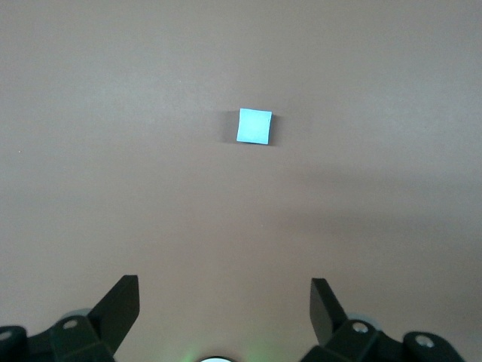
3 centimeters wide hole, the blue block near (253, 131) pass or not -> no
